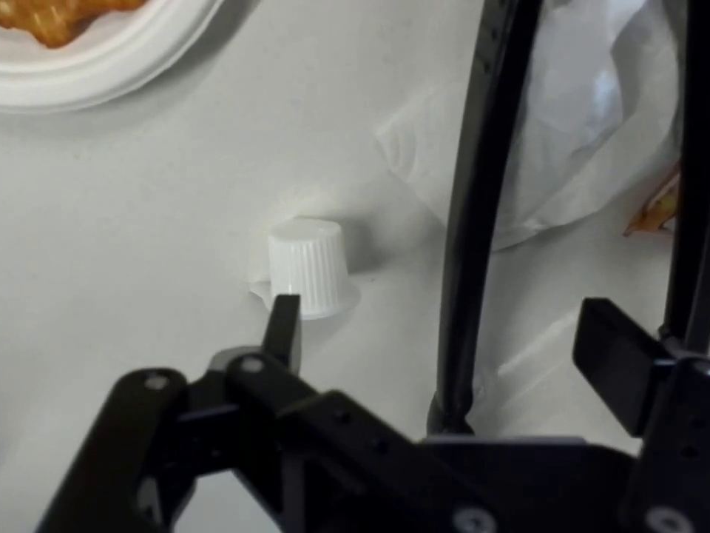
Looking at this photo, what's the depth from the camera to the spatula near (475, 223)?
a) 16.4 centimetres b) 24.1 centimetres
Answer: a) 16.4 centimetres
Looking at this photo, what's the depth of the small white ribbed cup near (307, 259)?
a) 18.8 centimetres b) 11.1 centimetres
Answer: a) 18.8 centimetres
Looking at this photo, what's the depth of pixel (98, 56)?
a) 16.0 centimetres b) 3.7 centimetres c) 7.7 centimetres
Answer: a) 16.0 centimetres
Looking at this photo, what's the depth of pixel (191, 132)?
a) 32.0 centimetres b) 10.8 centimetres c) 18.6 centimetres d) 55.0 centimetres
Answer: c) 18.6 centimetres
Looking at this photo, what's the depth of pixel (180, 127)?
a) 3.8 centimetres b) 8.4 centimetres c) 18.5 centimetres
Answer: c) 18.5 centimetres
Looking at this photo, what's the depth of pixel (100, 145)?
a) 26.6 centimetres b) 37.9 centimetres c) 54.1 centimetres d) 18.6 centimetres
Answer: d) 18.6 centimetres
